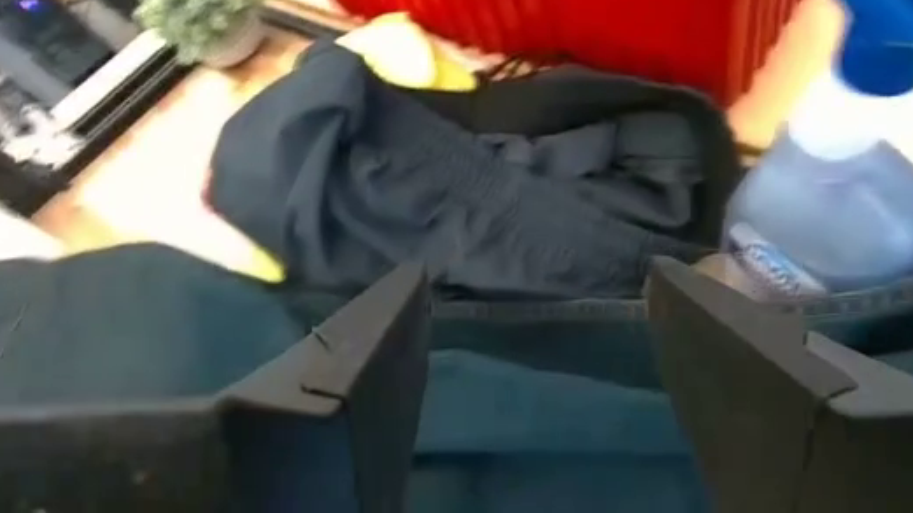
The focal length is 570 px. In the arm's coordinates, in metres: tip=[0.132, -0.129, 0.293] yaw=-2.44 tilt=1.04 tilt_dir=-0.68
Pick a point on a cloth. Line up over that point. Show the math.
Cloth: pixel (360, 186)
Going straight down, the gripper lands at: (650, 501)
Error right in the image ~ -0.177 m
Error up in the image ~ 0.214 m
Image right, in the arm's axes = (cos(yaw), sin(yaw)) = (cos(-2.44), sin(-2.44)) = (-0.764, -0.645)
Image up, in the arm's axes = (-sin(yaw), cos(yaw)) = (0.645, -0.764)
Move = error right * image right + error up * image up = -0.177 * (-0.764, -0.645) + 0.214 * (0.645, -0.764) = (0.273, -0.049) m
Goal = tip + move = (0.132, -0.129) + (0.273, -0.049) = (0.405, -0.178) m
Length of the move = sqrt(0.273**2 + (-0.049)**2) = 0.277 m
Lined up before moving (within 0.02 m)? 0.277 >= 0.02, so no
